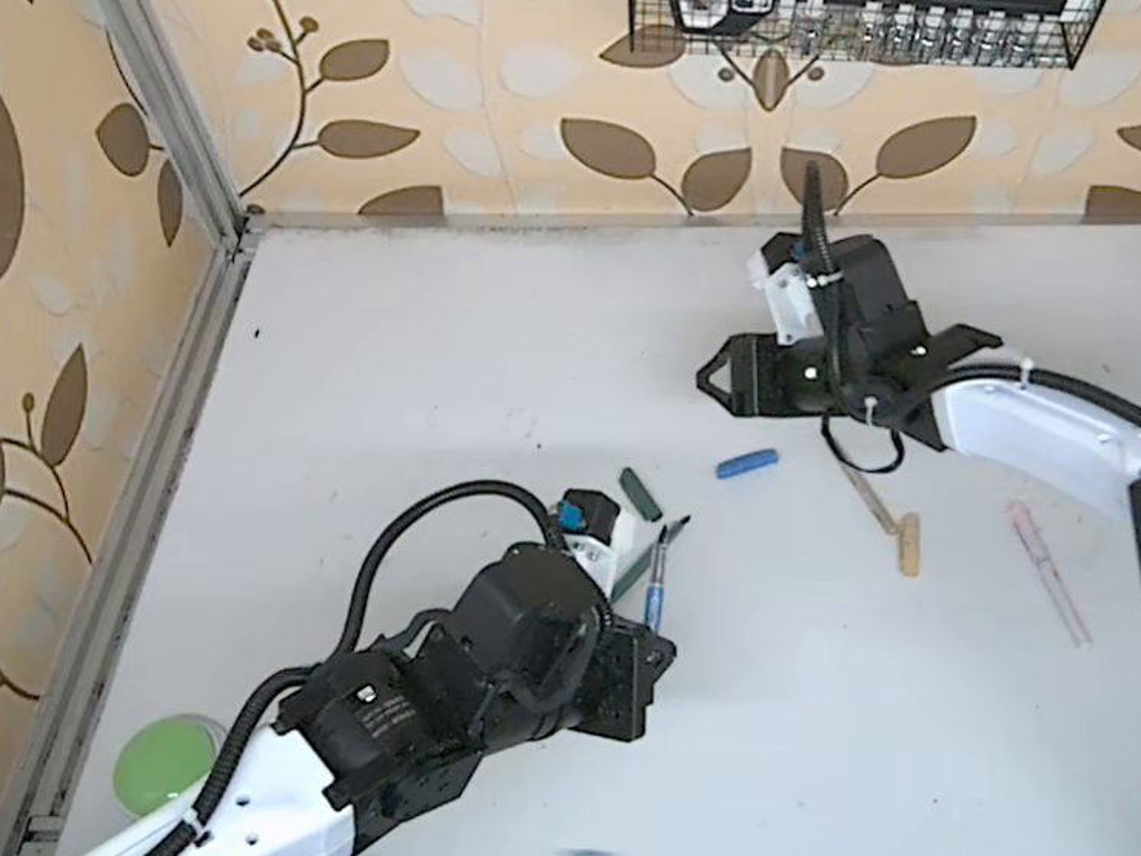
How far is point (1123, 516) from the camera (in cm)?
55.5
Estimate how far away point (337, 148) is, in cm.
119.7
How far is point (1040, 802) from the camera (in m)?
0.847
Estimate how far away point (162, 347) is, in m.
1.174
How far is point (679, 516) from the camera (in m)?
0.997
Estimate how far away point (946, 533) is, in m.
0.983
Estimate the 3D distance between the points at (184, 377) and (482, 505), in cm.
56.6
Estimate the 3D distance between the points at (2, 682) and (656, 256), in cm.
69.8
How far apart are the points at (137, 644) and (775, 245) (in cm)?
62.6
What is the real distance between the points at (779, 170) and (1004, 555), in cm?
47.2
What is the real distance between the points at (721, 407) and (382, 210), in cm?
54.2
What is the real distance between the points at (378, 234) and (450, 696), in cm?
73.3
